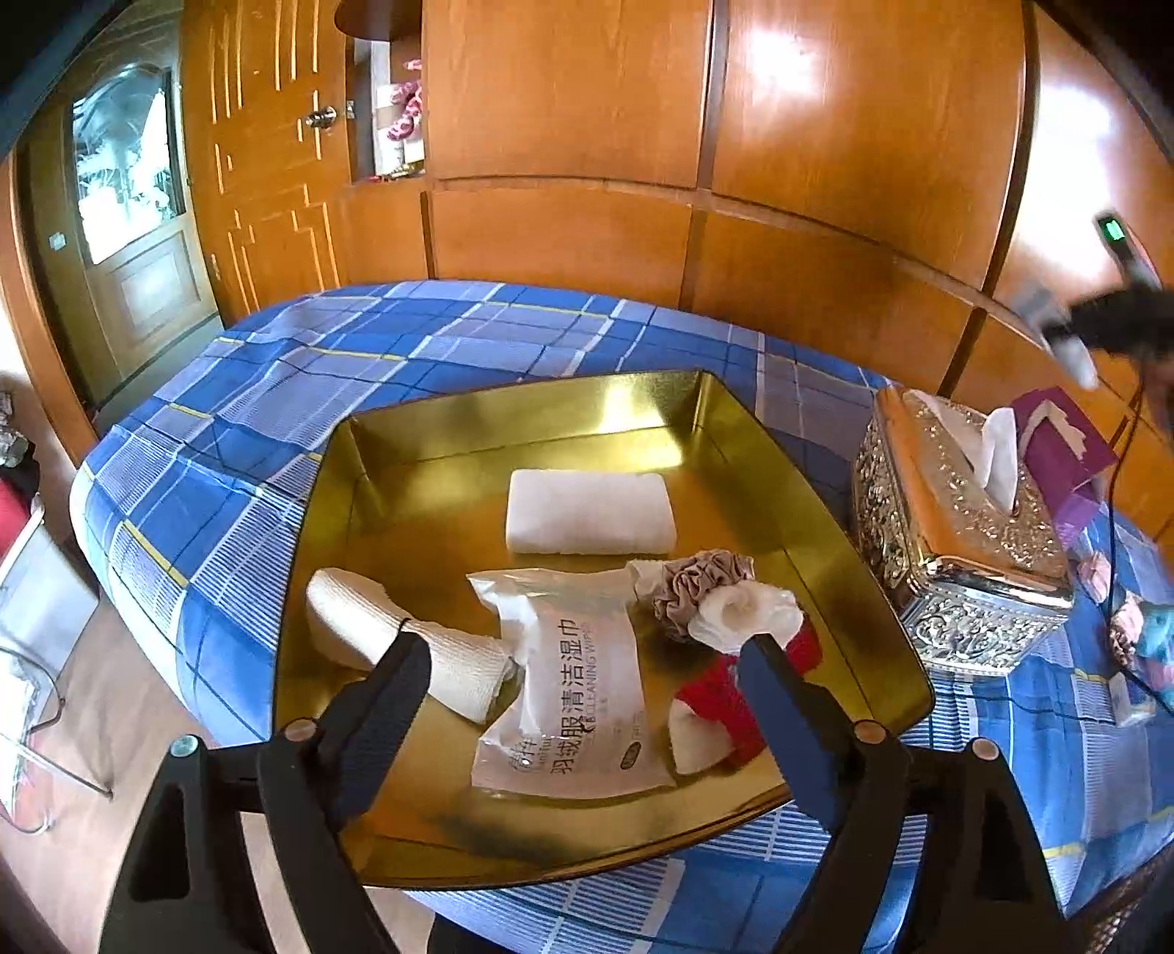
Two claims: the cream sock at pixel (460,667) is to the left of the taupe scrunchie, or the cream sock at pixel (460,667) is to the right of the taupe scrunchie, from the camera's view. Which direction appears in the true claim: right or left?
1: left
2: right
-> 1
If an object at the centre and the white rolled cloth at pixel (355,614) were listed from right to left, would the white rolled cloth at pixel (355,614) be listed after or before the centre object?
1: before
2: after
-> 2
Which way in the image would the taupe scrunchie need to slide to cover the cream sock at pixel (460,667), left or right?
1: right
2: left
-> 2
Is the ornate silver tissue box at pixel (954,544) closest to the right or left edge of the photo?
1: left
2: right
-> 2
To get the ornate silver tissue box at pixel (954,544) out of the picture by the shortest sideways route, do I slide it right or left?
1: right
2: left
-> 1
